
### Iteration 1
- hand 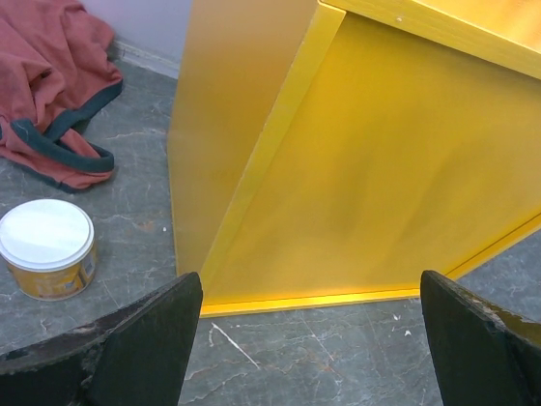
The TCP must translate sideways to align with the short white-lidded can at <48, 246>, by 0.210 meters to the left.

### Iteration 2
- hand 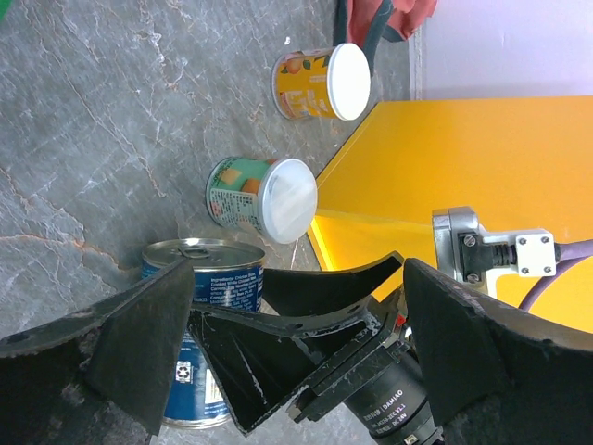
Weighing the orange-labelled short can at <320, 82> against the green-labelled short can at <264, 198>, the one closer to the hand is the green-labelled short can.
